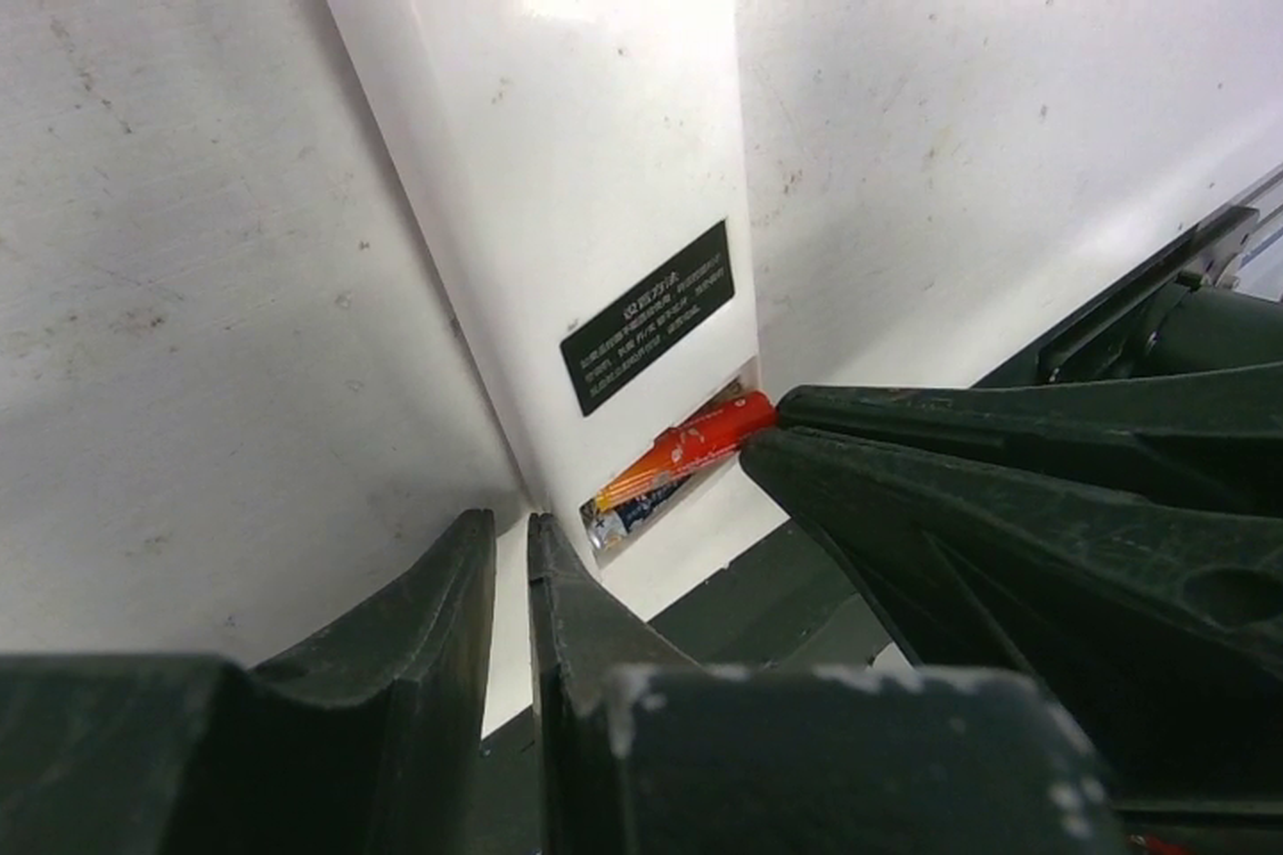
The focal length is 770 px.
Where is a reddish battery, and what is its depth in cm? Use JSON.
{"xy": [704, 440], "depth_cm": 15.1}
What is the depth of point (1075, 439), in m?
0.118
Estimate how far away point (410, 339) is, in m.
0.124
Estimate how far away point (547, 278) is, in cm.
10.9
